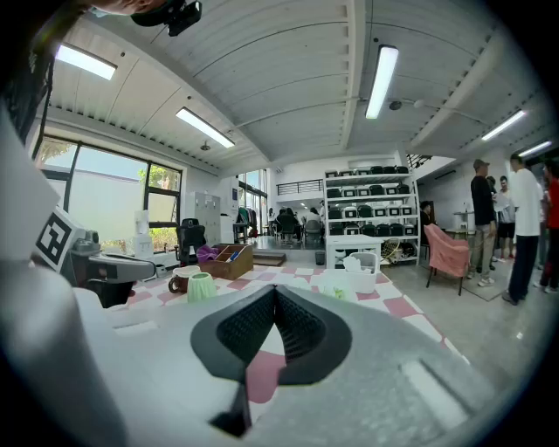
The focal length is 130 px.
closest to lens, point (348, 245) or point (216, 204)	Point (348, 245)
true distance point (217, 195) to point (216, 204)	2.7 ft
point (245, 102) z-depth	5.3 ft
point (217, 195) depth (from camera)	13.7 ft
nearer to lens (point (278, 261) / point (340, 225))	Point (340, 225)
